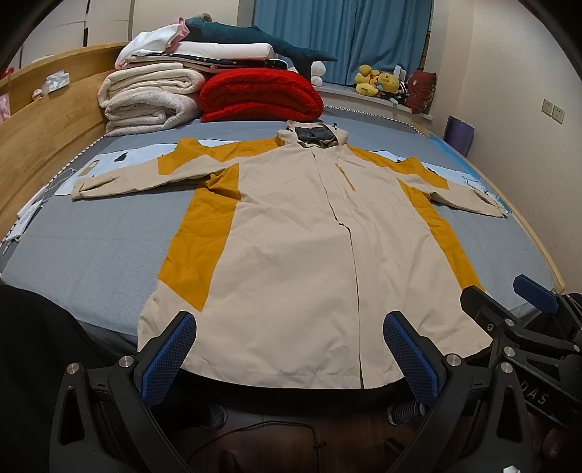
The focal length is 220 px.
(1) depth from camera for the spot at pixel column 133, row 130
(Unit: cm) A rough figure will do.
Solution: Close to 79 centimeters.
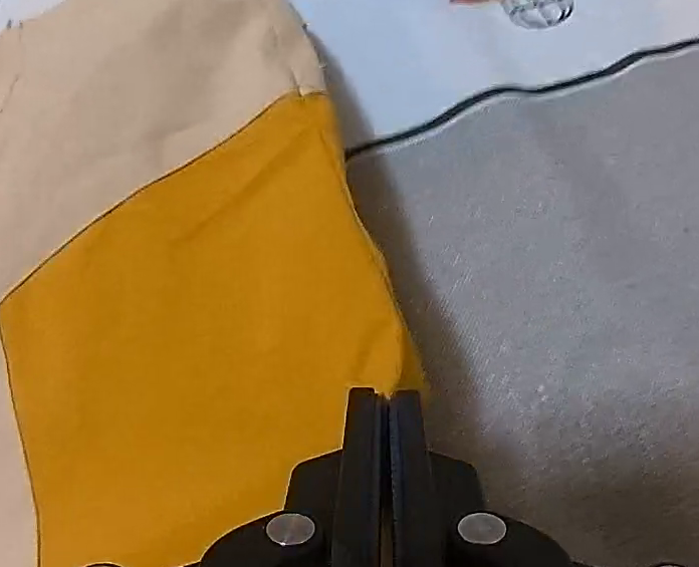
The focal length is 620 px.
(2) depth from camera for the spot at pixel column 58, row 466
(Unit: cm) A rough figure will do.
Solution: Close to 17 centimeters.
